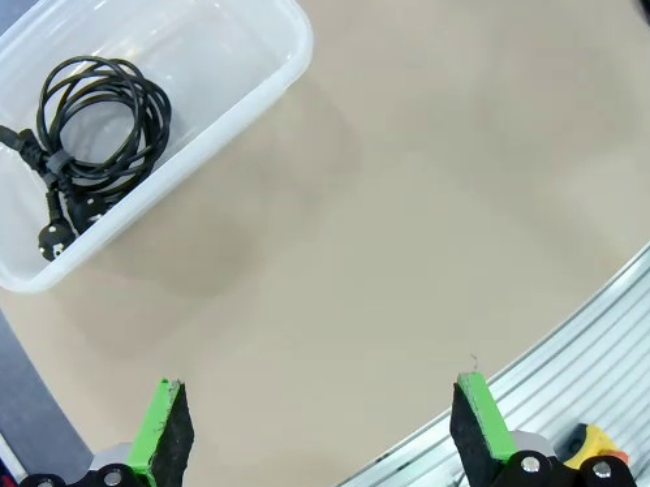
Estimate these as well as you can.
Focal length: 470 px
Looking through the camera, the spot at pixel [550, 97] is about 19.0 inches away.
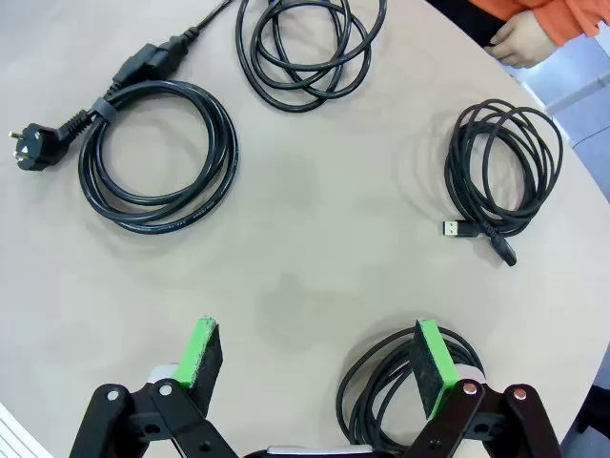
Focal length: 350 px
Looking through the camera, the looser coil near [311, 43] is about 11.1 inches away.
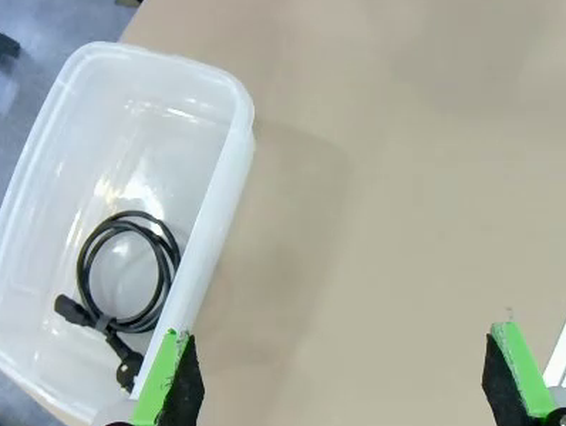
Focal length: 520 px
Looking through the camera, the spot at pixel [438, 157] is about 19.8 inches away.
